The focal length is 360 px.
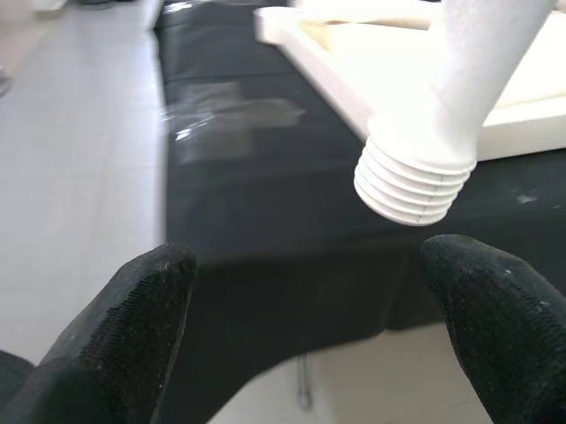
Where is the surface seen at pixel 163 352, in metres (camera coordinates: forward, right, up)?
(0.074, -0.025, -0.029)

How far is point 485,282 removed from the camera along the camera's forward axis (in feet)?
0.245

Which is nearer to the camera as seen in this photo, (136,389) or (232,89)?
(136,389)

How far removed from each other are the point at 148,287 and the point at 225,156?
27.2 centimetres

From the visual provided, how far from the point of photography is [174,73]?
473 mm

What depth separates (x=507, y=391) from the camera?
0.217 ft

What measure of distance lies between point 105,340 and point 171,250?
3.2 cm

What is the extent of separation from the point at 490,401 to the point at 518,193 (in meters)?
0.289

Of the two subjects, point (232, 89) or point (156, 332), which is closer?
point (156, 332)

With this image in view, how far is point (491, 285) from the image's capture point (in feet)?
0.240

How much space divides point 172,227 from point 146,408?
21.7 cm

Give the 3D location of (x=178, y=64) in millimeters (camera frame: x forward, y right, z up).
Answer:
(490, -148, 207)

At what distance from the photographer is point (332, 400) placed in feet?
2.982

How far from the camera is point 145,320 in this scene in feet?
0.230

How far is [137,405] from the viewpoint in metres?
0.064

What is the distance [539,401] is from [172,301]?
0.235 feet

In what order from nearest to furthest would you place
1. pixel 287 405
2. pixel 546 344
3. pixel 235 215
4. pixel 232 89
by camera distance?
pixel 546 344
pixel 235 215
pixel 232 89
pixel 287 405

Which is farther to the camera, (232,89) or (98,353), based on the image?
(232,89)

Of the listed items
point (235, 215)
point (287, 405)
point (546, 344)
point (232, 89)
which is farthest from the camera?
point (287, 405)

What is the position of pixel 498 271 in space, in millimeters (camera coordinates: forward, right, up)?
(74, 44, -12)

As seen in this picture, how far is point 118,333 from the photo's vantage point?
2.50 inches

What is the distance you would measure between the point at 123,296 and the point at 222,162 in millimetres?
268

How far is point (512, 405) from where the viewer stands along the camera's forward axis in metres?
0.065
